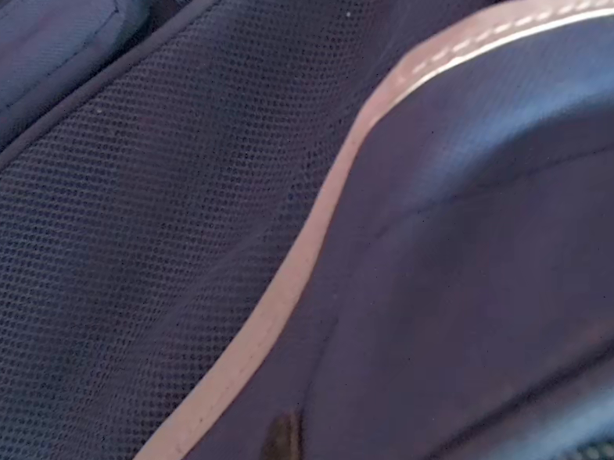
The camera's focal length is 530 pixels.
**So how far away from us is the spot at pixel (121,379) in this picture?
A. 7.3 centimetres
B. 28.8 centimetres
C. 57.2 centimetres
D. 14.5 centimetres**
D

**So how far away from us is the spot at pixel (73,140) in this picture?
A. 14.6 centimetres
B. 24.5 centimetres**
A

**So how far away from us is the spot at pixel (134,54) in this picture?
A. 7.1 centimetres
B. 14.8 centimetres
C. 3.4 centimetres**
B

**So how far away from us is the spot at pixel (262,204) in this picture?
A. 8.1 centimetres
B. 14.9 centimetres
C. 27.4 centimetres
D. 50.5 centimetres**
B

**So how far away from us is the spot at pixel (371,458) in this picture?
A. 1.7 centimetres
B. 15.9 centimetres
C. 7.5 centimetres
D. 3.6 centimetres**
C

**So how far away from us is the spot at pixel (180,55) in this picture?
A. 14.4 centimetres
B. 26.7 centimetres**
A

